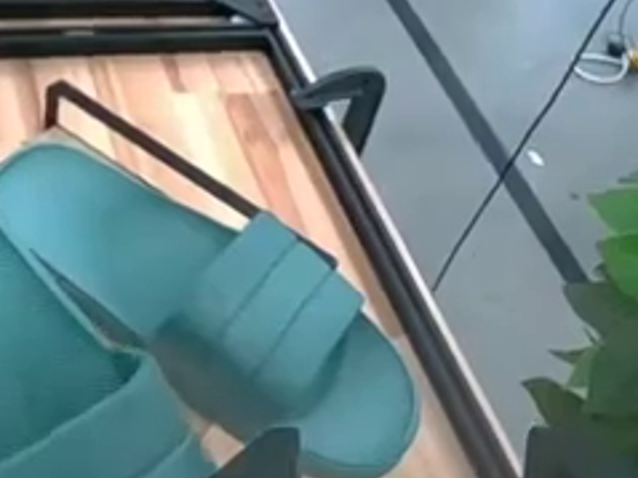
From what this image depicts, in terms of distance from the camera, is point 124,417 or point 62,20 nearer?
point 124,417

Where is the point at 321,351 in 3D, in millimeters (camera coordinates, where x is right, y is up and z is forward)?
(2, -56, 429)

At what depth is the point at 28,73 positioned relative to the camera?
0.79 meters

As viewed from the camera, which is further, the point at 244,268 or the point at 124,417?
the point at 244,268

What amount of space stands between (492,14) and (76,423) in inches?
111.27

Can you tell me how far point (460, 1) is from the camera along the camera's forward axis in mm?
2889

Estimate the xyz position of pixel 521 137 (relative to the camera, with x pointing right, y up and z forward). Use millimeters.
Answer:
(577, 283, 2474)

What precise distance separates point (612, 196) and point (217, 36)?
657 millimetres

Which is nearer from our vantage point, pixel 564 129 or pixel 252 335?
pixel 252 335

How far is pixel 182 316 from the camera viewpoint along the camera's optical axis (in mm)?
409

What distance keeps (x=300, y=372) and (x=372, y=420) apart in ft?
0.16

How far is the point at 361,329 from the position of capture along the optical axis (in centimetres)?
47.4

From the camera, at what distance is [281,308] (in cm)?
43.2

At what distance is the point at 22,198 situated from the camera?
468 mm

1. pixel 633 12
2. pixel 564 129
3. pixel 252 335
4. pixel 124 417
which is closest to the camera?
pixel 124 417

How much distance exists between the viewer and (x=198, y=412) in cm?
43.4

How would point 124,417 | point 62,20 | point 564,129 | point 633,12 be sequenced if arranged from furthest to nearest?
point 633,12 > point 564,129 > point 62,20 > point 124,417

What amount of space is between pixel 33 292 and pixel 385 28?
8.231ft

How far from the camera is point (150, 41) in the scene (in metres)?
0.85

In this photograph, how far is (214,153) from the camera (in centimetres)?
78.9

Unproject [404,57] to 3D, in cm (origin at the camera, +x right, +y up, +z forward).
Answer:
(25.4, 52.9, 259.9)

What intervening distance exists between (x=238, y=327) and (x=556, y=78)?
98.41 inches

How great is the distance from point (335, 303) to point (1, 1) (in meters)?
0.54
